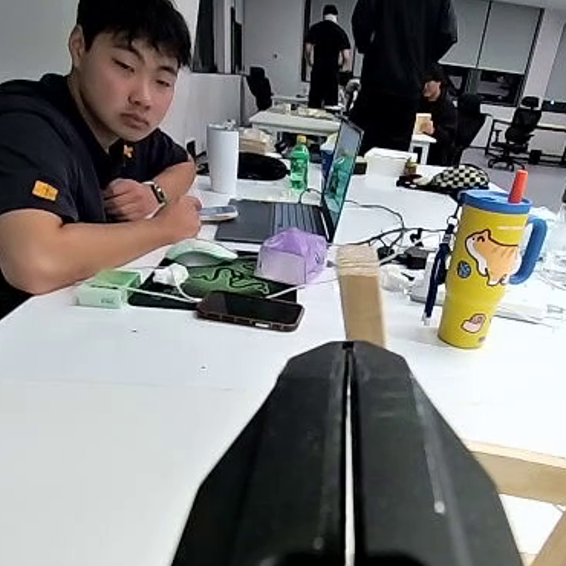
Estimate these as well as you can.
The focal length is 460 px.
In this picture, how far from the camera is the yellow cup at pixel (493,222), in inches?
22 inches
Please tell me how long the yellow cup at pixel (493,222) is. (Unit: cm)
21 centimetres
